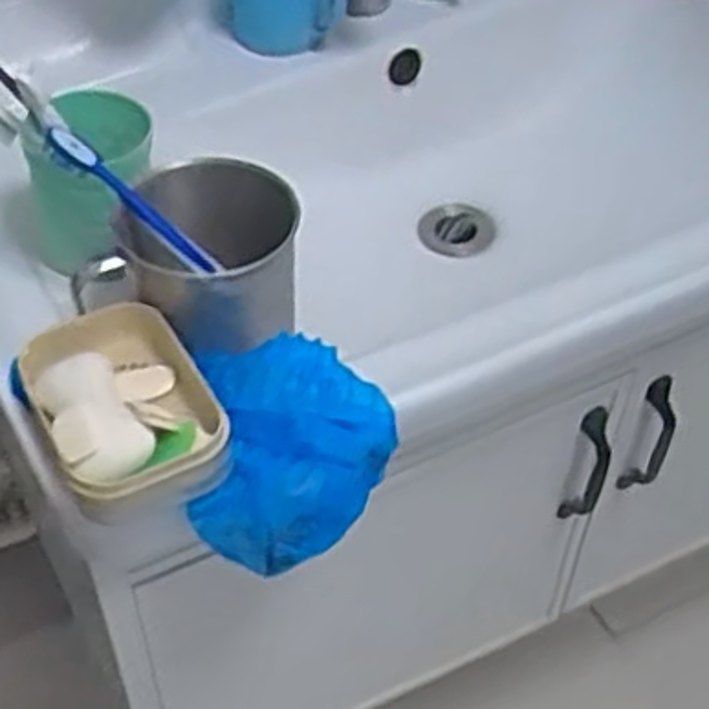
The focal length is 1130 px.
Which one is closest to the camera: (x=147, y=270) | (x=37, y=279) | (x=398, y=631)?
(x=147, y=270)

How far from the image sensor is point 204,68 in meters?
0.849

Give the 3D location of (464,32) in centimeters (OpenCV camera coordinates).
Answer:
(8.3, -25.0, 91.9)

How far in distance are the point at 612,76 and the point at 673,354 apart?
0.897 ft

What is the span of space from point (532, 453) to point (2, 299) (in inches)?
14.11

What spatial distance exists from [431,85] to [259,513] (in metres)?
0.477

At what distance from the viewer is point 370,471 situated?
570mm

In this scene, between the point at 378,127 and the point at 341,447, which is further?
the point at 378,127

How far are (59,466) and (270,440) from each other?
10.7 centimetres

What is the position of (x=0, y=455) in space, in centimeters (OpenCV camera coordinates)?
(-35.7, 10.1, 111.1)

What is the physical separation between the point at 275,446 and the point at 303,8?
1.437 feet

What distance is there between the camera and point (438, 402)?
64.7cm

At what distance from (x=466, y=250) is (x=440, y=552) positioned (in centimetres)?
25.5

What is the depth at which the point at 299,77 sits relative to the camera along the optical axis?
2.801 ft

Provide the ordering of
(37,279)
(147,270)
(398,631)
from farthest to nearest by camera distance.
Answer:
(398,631), (37,279), (147,270)

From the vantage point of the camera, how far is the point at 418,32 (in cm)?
91.2

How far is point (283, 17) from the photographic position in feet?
2.966

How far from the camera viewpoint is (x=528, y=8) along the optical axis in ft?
3.040

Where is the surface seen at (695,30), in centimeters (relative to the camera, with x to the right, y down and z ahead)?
(25.6, -24.5, 91.7)

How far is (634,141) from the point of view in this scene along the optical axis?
3.091 ft

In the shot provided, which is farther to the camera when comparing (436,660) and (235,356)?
(436,660)

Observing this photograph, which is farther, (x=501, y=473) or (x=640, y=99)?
(x=640, y=99)

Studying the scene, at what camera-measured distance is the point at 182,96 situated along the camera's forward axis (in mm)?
839
